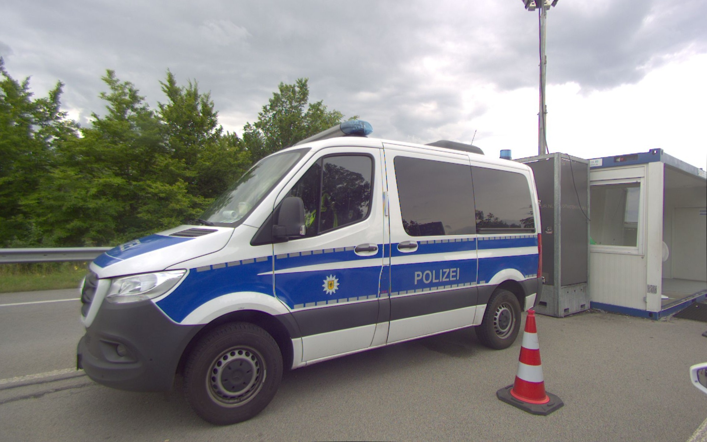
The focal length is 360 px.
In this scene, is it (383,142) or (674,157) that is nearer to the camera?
(383,142)

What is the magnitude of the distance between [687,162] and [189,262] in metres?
9.39

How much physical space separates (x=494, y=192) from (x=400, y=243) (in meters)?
2.03

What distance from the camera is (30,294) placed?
6.64 meters

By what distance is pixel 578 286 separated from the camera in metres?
6.67

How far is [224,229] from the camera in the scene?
2.70 m

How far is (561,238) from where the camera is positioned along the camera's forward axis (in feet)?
20.7

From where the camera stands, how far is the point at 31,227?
36.1 feet

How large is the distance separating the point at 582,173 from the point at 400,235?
5118 mm

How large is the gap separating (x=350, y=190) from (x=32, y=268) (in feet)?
34.9

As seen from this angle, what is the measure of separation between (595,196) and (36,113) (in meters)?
19.2

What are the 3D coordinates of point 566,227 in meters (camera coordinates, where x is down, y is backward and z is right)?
(0.06, -6.42, 3.73)

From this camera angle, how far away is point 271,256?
282cm

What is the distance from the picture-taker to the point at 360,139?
344 cm

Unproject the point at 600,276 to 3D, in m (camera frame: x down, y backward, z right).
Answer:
(0.96, -6.80, 4.58)

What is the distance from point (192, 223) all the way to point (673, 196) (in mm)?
13011

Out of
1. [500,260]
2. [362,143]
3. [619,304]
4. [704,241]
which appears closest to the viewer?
[362,143]

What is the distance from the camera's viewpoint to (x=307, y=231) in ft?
15.8

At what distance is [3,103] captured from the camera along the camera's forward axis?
12.5 meters

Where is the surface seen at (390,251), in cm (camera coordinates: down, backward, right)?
(25, -347, 33)

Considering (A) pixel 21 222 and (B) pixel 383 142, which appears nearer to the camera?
(B) pixel 383 142

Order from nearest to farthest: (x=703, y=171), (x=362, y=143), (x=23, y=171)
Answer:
(x=362, y=143)
(x=703, y=171)
(x=23, y=171)

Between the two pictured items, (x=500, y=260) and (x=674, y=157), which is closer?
(x=500, y=260)
